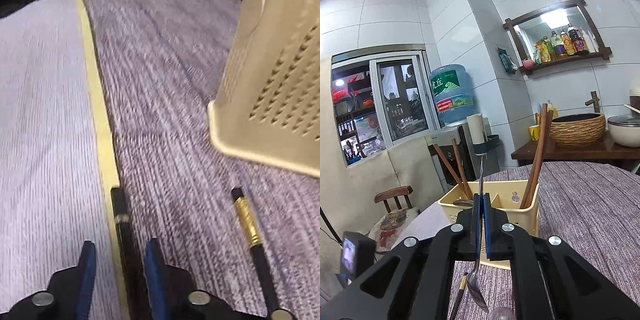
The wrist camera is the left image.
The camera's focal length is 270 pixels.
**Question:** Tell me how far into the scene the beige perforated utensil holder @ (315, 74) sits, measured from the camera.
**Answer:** 135 mm

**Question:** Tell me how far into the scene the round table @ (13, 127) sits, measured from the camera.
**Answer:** 172 mm

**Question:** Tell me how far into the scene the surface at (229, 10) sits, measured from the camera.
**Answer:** 454 mm

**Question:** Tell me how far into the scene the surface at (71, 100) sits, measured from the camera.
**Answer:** 202 mm

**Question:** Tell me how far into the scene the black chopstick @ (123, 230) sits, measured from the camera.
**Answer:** 142 mm

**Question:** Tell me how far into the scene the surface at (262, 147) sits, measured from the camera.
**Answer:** 187 mm

